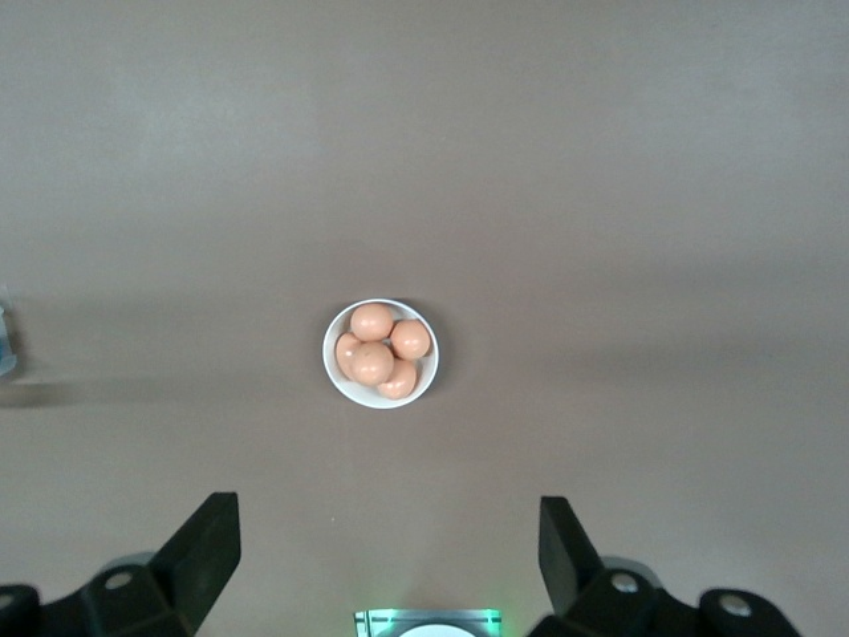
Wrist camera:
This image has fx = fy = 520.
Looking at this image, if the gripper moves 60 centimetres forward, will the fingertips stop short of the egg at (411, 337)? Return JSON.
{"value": false}

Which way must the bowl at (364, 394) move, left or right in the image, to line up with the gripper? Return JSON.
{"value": "right"}

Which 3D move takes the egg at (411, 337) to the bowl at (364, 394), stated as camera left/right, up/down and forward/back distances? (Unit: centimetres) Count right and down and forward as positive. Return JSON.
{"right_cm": -5.2, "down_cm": 6.2, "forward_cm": 3.1}

